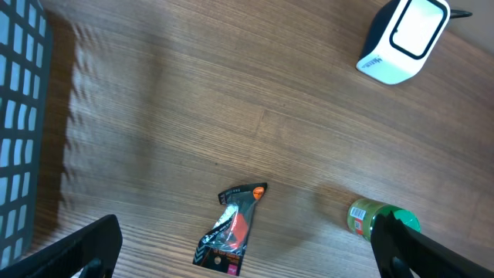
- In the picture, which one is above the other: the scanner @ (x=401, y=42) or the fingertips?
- the scanner @ (x=401, y=42)
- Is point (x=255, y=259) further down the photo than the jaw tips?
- yes
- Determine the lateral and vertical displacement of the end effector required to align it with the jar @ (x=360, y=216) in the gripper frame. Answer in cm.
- right by 17.7 cm, down by 20.7 cm
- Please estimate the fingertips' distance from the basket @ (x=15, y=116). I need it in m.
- 0.277 m
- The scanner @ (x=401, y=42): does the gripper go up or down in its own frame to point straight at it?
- up
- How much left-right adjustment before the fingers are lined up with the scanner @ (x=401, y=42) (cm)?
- right by 23.8 cm
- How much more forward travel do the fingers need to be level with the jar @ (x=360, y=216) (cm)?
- 22.6 cm
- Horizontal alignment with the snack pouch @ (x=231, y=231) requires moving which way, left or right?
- left
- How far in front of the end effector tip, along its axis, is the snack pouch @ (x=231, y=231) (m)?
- 0.189 m
